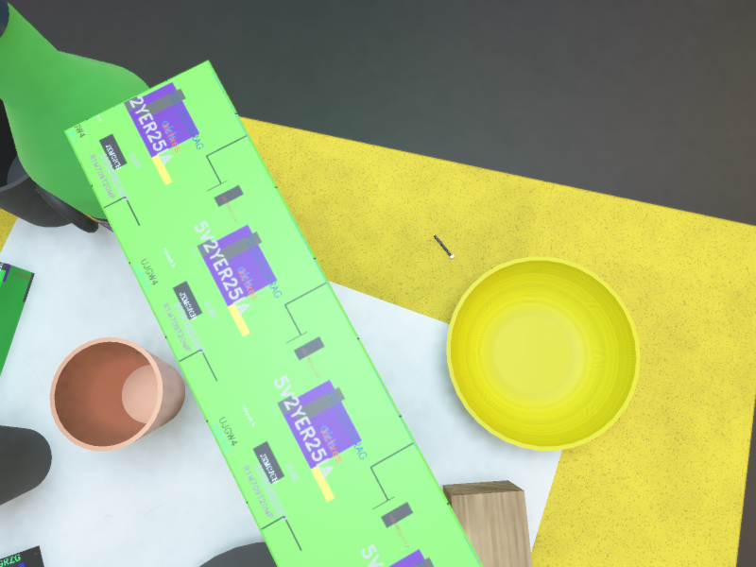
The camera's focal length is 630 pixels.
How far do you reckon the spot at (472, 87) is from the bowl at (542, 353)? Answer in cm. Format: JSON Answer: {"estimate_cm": 117.7}
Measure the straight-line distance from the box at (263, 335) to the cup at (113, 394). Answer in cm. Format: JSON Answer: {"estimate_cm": 31.9}
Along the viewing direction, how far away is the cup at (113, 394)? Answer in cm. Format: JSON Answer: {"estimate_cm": 47.0}
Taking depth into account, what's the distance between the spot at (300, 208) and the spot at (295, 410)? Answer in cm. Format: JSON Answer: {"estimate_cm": 33.2}
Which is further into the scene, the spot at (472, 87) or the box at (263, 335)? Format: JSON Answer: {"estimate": "spot at (472, 87)"}
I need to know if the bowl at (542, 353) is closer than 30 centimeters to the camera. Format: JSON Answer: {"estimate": false}
